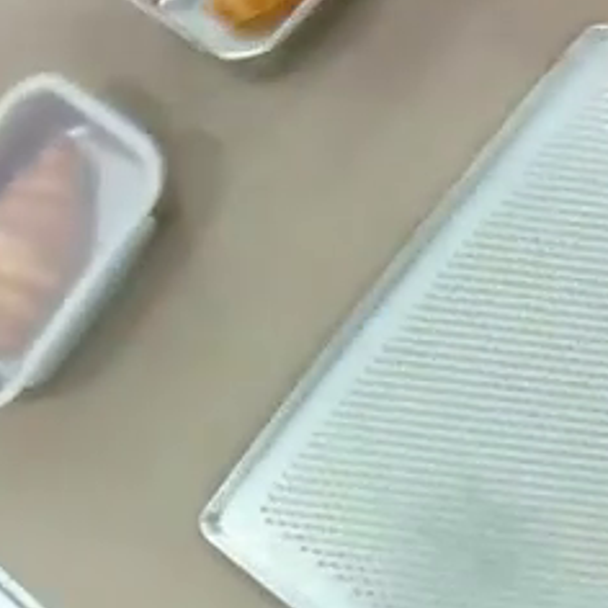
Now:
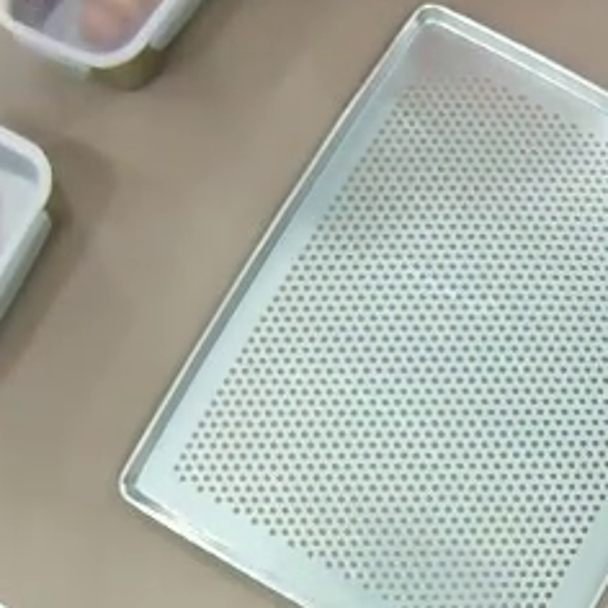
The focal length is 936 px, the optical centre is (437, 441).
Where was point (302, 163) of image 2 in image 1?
[440, 188]
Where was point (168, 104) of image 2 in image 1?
[297, 100]
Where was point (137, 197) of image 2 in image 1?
[253, 201]
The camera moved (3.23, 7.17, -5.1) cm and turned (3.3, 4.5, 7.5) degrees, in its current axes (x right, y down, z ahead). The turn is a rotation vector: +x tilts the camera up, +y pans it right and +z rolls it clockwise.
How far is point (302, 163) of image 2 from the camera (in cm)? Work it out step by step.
Same point in image 1: (440, 188)
Lens distortion: too large to triangulate
Depth ≈ 62.1 cm
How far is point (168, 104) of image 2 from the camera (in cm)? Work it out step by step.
Same point in image 1: (297, 100)
Lens distortion: too large to triangulate
Depth ≈ 62.3 cm
